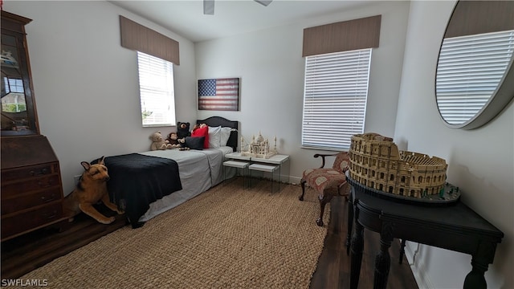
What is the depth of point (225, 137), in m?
3.781
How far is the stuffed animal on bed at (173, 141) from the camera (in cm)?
360.0
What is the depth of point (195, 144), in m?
3.410
